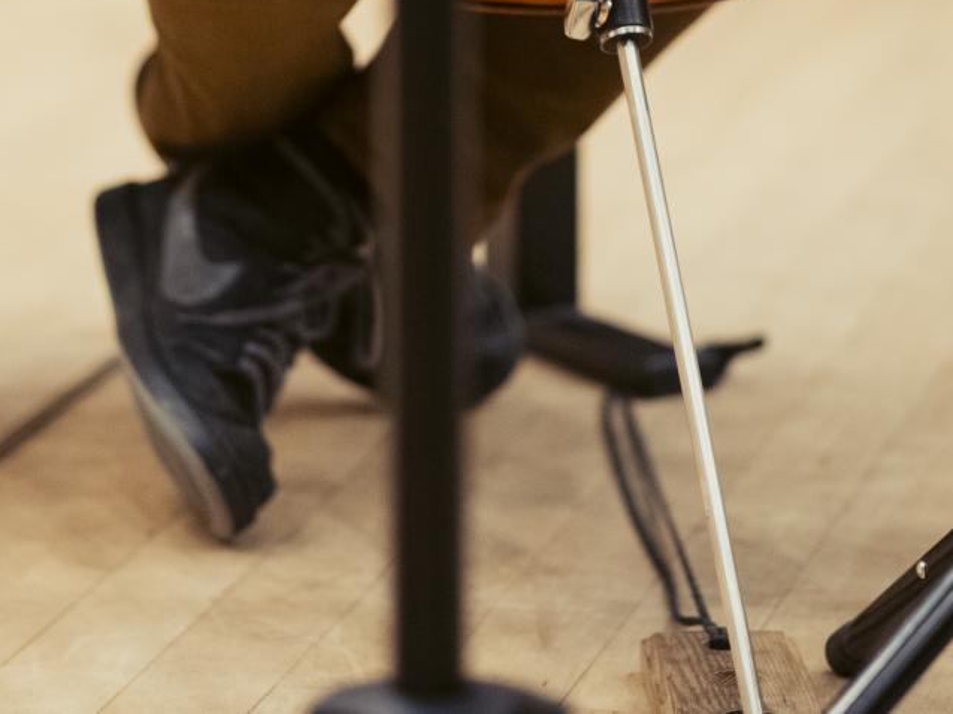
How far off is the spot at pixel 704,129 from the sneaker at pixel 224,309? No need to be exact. Around 84 cm, point to point.
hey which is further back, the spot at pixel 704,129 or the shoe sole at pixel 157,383 That's the spot at pixel 704,129.
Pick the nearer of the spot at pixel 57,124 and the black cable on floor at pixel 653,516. The black cable on floor at pixel 653,516.
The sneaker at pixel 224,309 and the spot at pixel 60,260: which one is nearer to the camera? The closer one is the sneaker at pixel 224,309.
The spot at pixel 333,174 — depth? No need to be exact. The spot at pixel 333,174 sits about 218 cm away.
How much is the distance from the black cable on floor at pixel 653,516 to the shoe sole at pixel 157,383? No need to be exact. About 29 cm.
